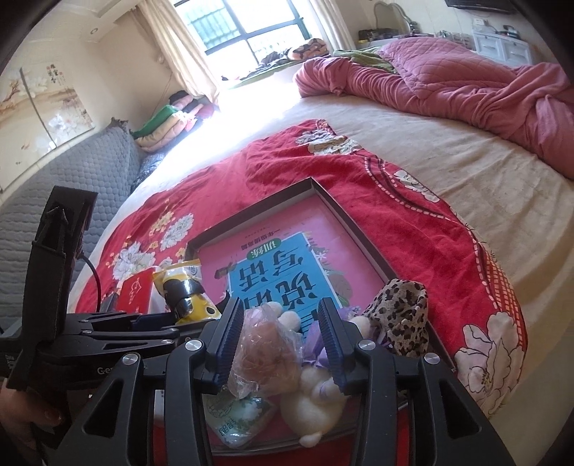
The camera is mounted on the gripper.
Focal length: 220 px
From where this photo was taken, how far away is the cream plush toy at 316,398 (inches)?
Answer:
4.6
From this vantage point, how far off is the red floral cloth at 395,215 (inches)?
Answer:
9.5
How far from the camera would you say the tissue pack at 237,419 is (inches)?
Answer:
5.3
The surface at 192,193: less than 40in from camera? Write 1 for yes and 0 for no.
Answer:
1
